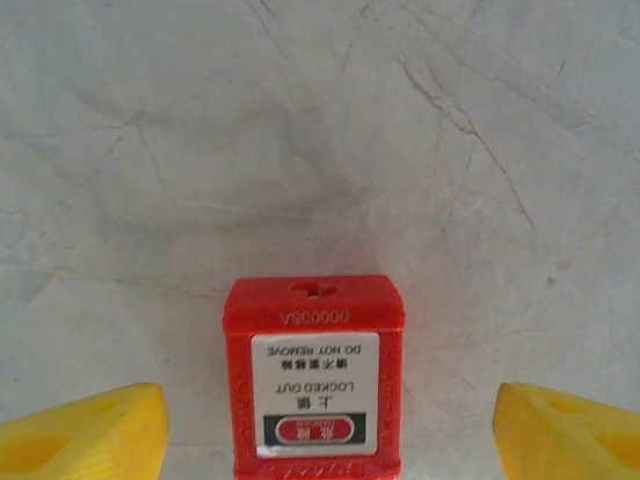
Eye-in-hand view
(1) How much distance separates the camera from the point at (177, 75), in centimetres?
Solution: 10.2 centimetres
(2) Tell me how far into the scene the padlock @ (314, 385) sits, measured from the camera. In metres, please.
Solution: 0.099 metres
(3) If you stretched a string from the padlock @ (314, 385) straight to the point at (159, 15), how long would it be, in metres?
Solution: 0.088 metres
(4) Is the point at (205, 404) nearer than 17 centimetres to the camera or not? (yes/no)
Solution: yes
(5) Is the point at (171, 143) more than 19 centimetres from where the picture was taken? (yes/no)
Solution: no
